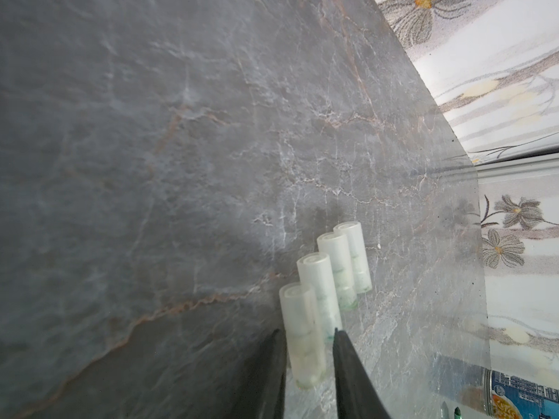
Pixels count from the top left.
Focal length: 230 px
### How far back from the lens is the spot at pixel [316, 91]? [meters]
Roughly 0.130 meters from the viewpoint.

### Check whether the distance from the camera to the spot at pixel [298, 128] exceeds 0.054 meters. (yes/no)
yes

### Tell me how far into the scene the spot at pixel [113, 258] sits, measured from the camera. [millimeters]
Close to 68 millimeters.

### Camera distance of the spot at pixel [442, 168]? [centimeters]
It's roughly 31.1 centimeters from the lens.

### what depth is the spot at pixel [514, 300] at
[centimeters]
It's roughly 54.6 centimeters from the lens.

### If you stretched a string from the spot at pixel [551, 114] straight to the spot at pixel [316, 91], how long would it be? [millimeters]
About 568 millimeters, straight-line.

